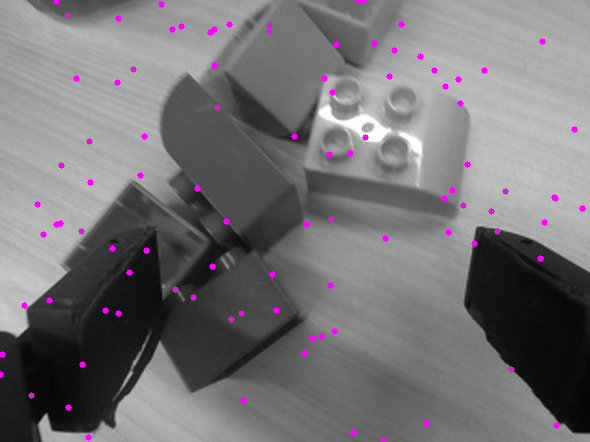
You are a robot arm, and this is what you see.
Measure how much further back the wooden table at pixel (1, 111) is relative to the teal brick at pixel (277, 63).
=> 0.034 m
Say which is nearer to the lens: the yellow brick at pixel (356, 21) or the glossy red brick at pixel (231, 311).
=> the glossy red brick
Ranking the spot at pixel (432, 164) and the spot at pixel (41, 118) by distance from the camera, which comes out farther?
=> the spot at pixel (41, 118)
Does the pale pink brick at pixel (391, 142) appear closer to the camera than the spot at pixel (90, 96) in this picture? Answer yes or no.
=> yes
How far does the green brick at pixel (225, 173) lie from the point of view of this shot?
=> 0.105 m
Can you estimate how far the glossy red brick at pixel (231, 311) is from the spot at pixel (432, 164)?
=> 0.068 m
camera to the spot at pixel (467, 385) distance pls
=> 0.115 m
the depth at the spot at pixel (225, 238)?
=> 0.106 m
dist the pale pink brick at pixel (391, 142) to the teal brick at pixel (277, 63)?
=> 0.042 m
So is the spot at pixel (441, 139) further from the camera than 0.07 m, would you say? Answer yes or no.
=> yes
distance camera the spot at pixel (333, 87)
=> 0.117 m
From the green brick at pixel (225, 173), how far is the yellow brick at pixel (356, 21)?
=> 0.065 m
